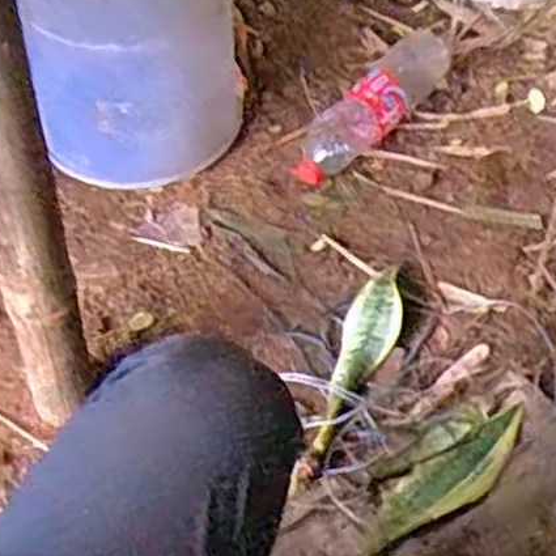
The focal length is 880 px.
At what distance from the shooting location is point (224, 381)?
0.49 m

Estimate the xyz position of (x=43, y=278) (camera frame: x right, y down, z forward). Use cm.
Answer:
(-20.8, 0.0, 78.9)

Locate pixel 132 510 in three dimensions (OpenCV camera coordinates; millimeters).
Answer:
(-75, 120, 467)

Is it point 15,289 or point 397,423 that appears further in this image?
point 397,423

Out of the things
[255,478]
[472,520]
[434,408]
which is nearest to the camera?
[255,478]

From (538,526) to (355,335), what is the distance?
291 millimetres

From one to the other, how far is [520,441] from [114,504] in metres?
0.58

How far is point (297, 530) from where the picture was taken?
876 mm

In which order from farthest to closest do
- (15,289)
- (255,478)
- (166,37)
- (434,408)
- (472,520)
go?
(166,37) → (434,408) → (472,520) → (15,289) → (255,478)

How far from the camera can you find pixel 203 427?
483 millimetres

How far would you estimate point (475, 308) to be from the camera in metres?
1.07

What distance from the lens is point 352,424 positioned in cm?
95.2

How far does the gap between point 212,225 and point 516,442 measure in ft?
1.58

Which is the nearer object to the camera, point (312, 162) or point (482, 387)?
point (482, 387)

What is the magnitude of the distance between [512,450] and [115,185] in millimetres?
641

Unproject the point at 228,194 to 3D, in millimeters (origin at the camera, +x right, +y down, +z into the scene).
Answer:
(-69, -116, 1209)

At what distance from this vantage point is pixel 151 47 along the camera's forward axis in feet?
3.52

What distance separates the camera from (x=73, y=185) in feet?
3.98

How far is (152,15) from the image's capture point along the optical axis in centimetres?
105.3

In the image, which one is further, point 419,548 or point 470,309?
point 470,309

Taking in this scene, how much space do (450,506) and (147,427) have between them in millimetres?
491

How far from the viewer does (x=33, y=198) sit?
0.72 meters

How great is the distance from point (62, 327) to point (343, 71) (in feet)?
2.47
